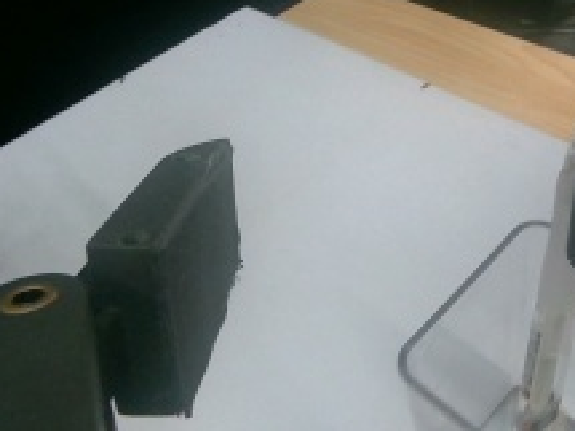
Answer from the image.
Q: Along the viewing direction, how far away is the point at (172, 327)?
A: 3.0 in
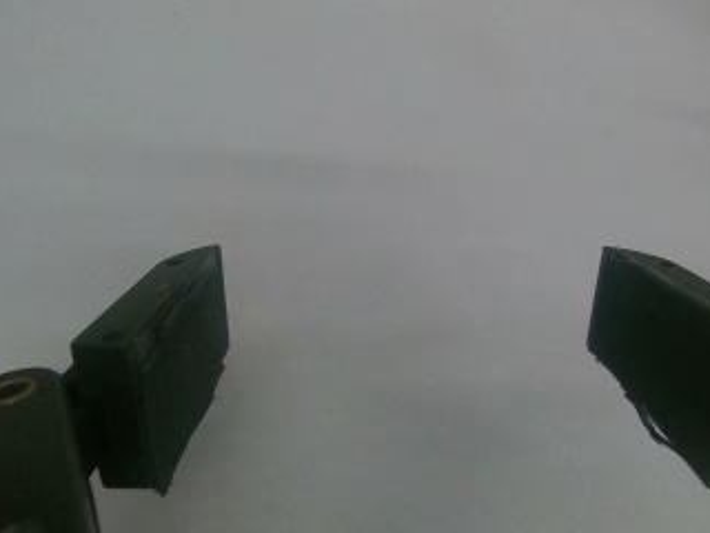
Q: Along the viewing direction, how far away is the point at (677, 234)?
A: 6.7 in
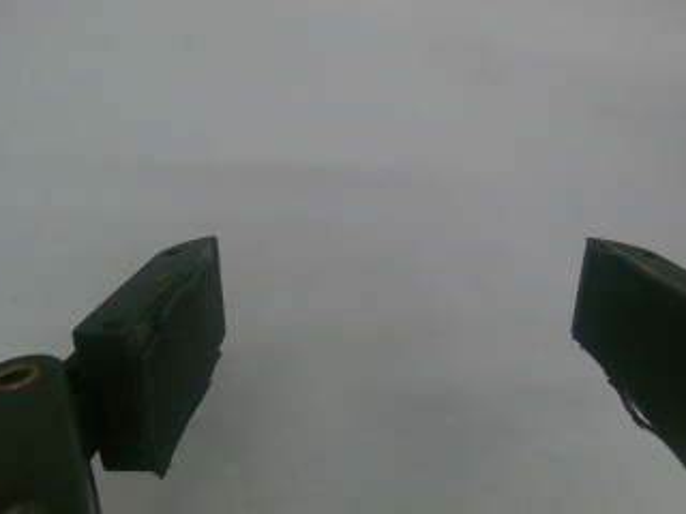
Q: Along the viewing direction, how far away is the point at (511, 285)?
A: 5.7 in
